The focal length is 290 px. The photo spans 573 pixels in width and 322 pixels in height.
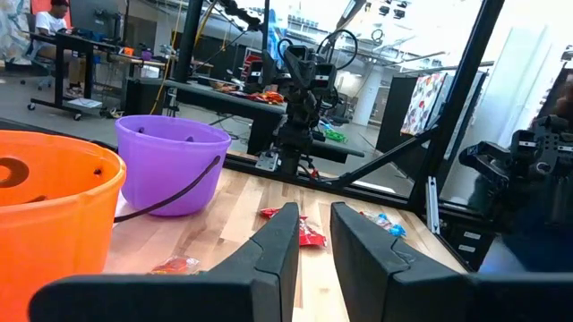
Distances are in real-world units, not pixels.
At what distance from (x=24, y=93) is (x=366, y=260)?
5.773 m

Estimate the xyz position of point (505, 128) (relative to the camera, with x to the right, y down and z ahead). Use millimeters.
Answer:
(2544, -417, 3375)

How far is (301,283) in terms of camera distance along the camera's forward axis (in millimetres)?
393

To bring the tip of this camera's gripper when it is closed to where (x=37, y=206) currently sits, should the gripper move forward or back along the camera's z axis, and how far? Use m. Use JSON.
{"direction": "forward", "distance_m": 0.079}

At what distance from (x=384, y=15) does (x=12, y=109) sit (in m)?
5.035

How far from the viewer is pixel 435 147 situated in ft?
2.414

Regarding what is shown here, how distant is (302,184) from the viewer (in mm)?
766

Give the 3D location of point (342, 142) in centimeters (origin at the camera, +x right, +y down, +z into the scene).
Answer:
(22.0, -8.7, 119.5)

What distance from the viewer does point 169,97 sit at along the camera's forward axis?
3.683ft

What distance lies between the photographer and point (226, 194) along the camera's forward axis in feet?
1.983

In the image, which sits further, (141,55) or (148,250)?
(141,55)

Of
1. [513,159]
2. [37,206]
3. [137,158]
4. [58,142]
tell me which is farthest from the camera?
[513,159]

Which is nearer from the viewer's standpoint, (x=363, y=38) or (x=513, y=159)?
(x=513, y=159)

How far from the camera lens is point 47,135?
0.309 metres

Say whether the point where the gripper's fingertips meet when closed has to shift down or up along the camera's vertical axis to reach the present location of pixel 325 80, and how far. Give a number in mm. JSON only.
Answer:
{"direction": "up", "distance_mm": 181}

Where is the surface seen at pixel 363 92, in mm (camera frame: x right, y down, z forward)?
(1242, -1197, 4865)

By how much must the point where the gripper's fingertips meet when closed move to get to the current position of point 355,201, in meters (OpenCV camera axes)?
(0.164, 0.080, 0.645)

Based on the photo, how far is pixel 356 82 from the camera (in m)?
4.833

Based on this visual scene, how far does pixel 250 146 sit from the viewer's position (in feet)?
3.611

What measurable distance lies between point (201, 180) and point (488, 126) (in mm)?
4086

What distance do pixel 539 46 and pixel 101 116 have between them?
18.153 feet

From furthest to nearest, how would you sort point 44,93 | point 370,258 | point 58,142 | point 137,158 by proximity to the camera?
point 44,93
point 137,158
point 58,142
point 370,258

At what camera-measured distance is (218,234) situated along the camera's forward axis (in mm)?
453

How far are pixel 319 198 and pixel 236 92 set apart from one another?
614 millimetres

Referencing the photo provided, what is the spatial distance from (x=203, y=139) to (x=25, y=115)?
13.187 feet

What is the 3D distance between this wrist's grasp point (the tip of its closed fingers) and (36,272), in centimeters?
22.7

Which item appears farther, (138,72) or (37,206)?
(138,72)
